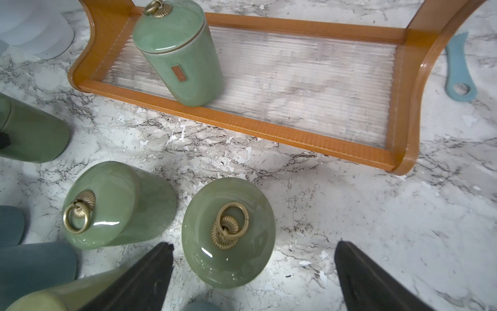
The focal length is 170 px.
### Would shoving the green canister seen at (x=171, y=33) leftward bring it closer to the middle of the picture?
No.

### Is the green canister lost if only the left half of the frame is kept?
No.

